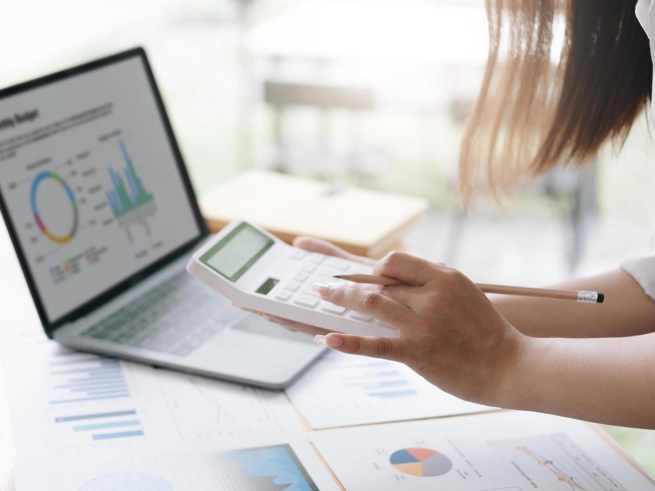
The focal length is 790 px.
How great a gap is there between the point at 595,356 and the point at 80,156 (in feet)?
2.17

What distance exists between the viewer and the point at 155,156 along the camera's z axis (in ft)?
3.61

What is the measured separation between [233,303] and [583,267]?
240cm

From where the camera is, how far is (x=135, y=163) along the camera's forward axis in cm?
106

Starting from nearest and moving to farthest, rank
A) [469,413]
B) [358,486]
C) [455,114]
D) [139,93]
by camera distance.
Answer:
[358,486] → [469,413] → [139,93] → [455,114]

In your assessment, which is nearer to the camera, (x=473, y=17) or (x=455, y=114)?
(x=455, y=114)

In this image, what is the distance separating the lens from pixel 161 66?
3777mm

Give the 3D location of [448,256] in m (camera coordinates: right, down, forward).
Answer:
(0.44, 0.04, 2.88)

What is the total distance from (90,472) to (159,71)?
11.0 feet

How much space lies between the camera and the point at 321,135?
3593 millimetres

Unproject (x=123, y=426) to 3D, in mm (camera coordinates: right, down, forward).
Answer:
(-195, 172, 742)

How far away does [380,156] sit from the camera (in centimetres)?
319

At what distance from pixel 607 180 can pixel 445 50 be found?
3.70ft

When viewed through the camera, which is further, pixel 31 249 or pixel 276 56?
pixel 276 56

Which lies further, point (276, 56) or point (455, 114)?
point (276, 56)

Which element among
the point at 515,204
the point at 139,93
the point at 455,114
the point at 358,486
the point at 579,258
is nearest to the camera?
the point at 358,486

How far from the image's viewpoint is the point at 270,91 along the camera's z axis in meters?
2.80

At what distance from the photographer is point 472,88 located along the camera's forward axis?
3.14 m

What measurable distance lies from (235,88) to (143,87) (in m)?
2.88

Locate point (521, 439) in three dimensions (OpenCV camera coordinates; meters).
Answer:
(0.19, 0.19, 0.77)

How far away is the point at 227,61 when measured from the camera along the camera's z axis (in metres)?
3.87

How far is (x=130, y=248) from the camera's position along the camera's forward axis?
3.38 ft

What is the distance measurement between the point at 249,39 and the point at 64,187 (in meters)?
2.15
